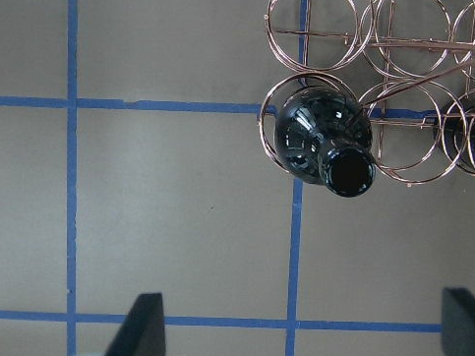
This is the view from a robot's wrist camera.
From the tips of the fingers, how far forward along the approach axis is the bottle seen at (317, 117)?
0.167m

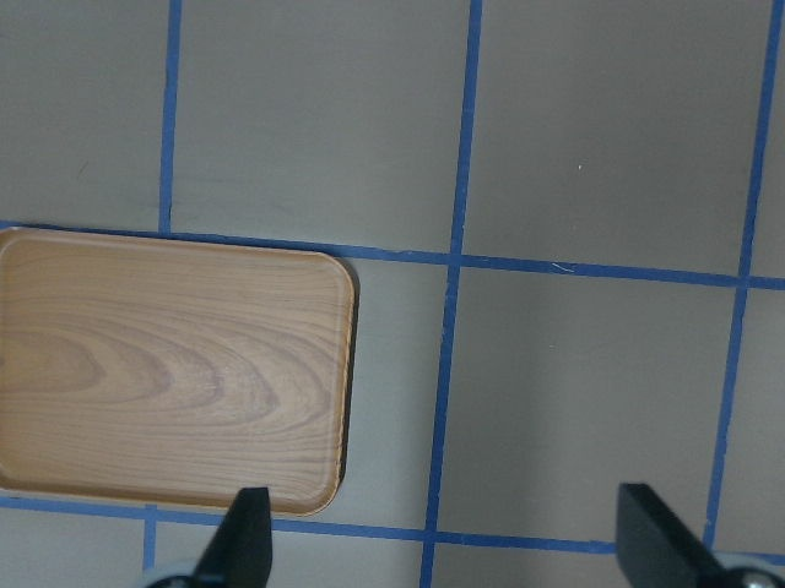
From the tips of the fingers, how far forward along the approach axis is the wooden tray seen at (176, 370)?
0.319m

